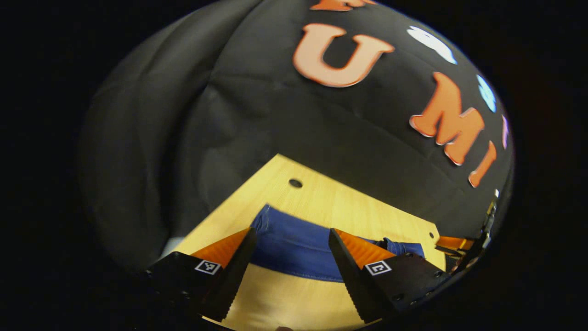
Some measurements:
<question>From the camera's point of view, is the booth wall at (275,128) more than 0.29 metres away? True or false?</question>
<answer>true</answer>
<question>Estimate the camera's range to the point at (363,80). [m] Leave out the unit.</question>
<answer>0.345</answer>
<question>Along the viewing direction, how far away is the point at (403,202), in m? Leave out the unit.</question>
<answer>0.585</answer>
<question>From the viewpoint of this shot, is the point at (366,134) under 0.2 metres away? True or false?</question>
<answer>false</answer>
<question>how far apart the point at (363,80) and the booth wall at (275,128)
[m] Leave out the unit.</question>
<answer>0.394</answer>
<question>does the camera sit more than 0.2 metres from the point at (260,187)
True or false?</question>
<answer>true</answer>
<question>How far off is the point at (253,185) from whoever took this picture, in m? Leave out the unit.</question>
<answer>0.448</answer>
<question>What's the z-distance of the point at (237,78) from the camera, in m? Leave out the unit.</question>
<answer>0.437</answer>
